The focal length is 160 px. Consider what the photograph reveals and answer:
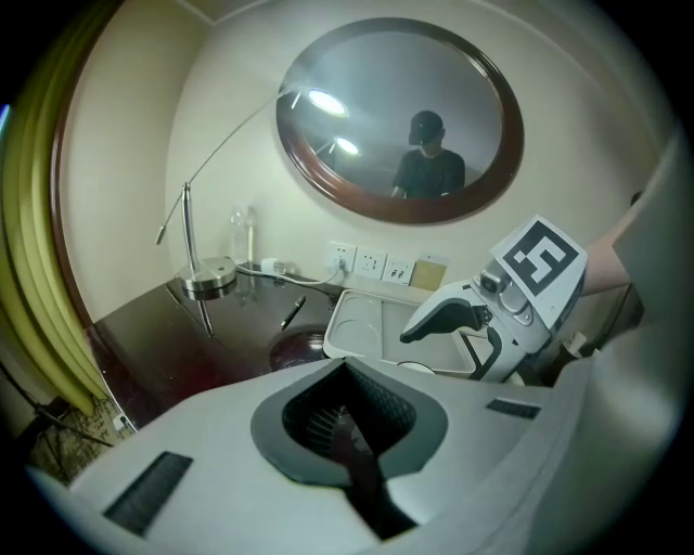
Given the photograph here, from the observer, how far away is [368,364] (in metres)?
0.094

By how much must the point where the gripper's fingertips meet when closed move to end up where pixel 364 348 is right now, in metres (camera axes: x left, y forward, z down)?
(-0.031, 0.185, 0.087)

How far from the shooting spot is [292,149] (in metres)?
0.417

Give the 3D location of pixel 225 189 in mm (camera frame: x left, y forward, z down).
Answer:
(475, 522, -342)

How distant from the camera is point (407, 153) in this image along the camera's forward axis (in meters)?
0.382

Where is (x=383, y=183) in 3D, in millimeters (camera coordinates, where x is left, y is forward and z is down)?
(-110, 424, -259)

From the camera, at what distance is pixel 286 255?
1.856 ft

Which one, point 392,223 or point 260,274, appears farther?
point 260,274

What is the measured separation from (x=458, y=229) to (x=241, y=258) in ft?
2.482

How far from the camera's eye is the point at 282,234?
21.41 inches

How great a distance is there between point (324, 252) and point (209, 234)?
1.816ft

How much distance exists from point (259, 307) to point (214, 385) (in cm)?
21.2

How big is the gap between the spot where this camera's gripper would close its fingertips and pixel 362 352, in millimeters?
199

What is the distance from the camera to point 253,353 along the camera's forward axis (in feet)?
0.826

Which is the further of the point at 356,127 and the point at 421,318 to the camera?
the point at 356,127

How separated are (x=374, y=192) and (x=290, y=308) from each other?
1.285 ft

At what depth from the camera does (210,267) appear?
432 mm

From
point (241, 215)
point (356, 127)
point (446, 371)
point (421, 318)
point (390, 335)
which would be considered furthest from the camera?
point (241, 215)

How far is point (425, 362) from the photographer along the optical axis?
0.933 feet

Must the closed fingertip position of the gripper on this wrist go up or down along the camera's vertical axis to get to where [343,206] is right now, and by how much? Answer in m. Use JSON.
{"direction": "up", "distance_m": 0.254}

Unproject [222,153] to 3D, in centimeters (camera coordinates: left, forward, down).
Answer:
(48.6, 47.2, -48.6)

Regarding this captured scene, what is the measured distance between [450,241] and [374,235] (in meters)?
0.239

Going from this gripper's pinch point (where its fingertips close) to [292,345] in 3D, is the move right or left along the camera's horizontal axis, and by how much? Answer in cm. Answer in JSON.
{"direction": "left", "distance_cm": 10.8}

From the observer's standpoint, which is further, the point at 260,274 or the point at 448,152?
the point at 260,274

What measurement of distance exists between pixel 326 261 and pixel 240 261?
0.335 meters

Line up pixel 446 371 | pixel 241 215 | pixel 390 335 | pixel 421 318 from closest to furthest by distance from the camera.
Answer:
pixel 421 318, pixel 446 371, pixel 390 335, pixel 241 215

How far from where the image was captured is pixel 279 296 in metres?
0.431
